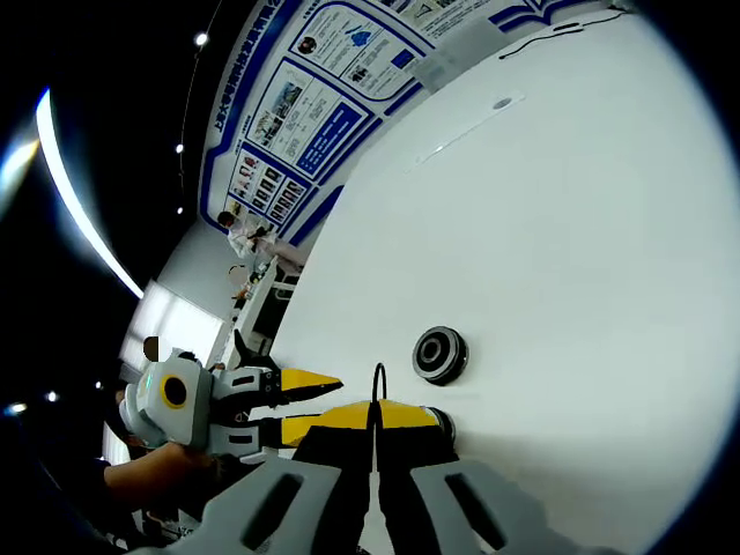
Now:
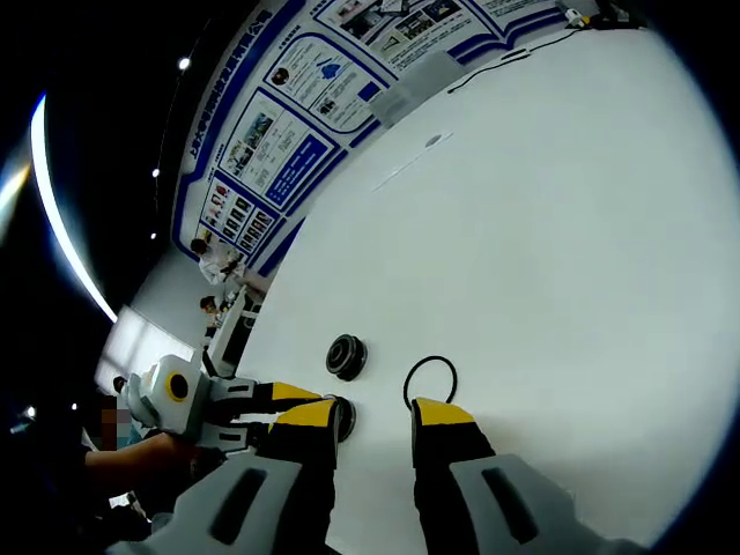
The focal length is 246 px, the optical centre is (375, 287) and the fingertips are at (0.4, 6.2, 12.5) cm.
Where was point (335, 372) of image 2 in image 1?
[430, 376]
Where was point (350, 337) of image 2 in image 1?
[448, 330]
